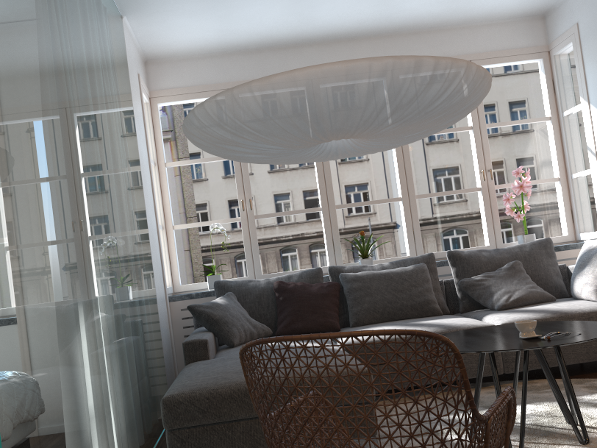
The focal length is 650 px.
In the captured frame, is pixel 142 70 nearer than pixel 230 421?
No

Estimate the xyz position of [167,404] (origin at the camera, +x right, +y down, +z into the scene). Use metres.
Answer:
(-0.58, 0.81, 2.85)

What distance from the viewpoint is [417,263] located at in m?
4.91

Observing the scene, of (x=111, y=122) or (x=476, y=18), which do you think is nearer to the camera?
(x=111, y=122)

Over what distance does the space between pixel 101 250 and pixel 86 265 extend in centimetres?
31

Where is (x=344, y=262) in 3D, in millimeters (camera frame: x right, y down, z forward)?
(4170, 3565, 59309)

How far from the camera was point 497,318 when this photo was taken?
13.6 feet

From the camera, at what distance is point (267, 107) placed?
8.52 feet

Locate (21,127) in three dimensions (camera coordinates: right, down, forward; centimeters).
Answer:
(-87, -30, 204)

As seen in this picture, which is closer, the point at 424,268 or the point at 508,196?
the point at 424,268

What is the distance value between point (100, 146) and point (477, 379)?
2143 millimetres

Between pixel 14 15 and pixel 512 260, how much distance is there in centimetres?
388

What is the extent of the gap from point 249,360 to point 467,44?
180 inches

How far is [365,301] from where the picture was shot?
15.1 ft

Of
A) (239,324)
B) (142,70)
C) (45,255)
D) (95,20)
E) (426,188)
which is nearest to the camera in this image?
(45,255)

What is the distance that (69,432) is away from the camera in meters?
2.09

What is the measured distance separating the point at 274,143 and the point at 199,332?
5.94ft

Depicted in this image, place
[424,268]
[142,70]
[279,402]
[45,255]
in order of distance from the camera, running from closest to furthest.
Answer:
[45,255] → [279,402] → [424,268] → [142,70]

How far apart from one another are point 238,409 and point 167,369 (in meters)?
1.73

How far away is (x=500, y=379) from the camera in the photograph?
14.1 feet

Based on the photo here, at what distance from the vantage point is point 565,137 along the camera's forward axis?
5.64m

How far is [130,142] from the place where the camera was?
13.7 ft

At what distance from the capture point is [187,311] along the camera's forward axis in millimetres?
5040
